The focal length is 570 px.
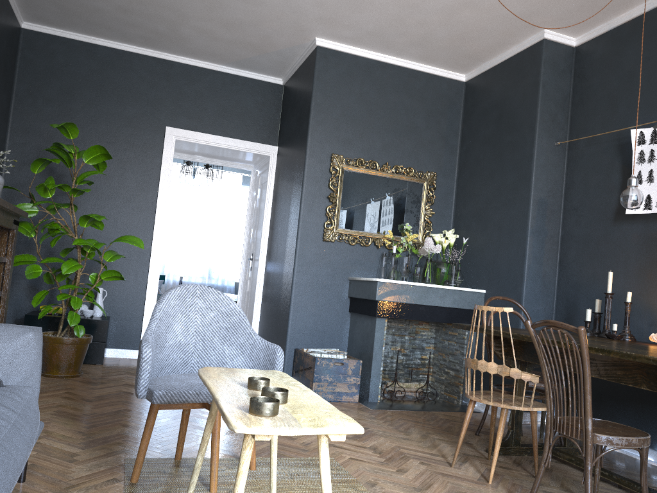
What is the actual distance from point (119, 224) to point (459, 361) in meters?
3.39

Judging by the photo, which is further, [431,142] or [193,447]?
[431,142]

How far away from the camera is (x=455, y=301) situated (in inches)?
184

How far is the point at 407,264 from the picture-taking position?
16.2 feet

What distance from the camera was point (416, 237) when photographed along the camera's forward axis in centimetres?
522

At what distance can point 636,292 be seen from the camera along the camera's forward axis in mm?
3703

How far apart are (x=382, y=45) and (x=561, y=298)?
2597mm

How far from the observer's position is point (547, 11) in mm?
4116

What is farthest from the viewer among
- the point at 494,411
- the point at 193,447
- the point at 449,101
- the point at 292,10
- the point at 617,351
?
the point at 449,101

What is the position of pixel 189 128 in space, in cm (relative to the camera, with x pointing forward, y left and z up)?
(570, 139, 127)

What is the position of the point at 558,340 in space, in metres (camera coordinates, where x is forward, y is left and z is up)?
(2.59, -1.05, -0.39)

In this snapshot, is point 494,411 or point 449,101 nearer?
point 494,411

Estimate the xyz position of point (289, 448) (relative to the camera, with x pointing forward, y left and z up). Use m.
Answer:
(2.99, 0.21, -1.01)

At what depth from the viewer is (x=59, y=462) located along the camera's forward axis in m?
2.43

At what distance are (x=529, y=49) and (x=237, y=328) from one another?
3.43 metres

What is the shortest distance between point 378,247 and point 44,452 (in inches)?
126

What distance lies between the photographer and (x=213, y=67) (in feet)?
19.0

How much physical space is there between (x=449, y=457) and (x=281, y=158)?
3530 mm

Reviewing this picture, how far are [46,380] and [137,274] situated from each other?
5.30 feet

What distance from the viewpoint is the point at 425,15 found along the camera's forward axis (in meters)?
4.34

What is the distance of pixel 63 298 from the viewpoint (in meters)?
4.17

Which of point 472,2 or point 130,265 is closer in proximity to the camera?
point 472,2

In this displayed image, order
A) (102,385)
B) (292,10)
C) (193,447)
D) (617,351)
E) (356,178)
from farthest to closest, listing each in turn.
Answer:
(356,178) → (292,10) → (102,385) → (193,447) → (617,351)
